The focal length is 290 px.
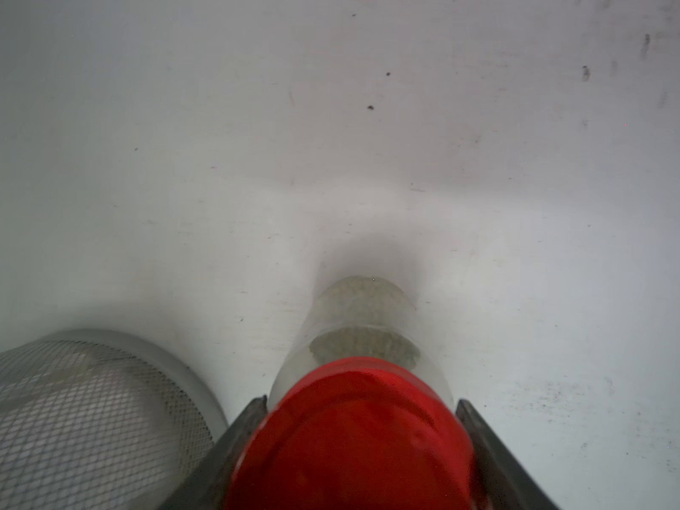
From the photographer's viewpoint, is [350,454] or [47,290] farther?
[47,290]

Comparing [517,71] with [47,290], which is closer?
[517,71]

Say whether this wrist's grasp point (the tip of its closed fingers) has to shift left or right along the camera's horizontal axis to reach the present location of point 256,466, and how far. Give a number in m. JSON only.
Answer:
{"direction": "left", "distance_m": 0.026}

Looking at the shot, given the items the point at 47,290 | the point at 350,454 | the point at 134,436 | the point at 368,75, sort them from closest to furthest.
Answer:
the point at 350,454 < the point at 134,436 < the point at 368,75 < the point at 47,290

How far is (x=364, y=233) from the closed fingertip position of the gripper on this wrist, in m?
0.115

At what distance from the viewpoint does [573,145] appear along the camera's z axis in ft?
0.576

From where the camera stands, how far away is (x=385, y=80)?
17.7 centimetres

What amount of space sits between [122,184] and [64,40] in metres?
0.084

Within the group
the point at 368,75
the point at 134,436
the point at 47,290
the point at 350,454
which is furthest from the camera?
the point at 47,290

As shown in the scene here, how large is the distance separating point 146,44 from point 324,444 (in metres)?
0.230

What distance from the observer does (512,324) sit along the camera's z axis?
19.4cm

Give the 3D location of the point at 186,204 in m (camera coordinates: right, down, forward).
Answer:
(-0.099, -0.031, 0.195)

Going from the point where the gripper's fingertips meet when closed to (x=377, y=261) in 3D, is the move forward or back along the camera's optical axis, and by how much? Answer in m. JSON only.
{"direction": "forward", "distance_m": 0.098}

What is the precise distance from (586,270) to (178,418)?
281 millimetres

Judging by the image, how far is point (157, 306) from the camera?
20.6 centimetres

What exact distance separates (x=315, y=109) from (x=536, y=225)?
0.162m

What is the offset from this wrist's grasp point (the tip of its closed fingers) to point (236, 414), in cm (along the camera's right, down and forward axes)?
(-8.2, 5.8, 12.0)

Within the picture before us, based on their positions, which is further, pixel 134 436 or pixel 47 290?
pixel 47 290

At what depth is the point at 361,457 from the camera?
0.061 metres

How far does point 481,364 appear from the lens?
0.655 feet

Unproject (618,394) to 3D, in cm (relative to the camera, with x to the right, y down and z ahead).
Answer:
(20.7, 9.7, 19.8)

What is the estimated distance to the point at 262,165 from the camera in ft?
0.619

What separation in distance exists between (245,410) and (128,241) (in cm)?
16.5

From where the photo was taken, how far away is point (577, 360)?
19.6cm

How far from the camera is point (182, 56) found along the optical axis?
183 millimetres

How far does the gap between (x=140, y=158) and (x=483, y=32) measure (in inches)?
8.99

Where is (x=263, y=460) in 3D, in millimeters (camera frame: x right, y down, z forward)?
(-16, 42, 64)
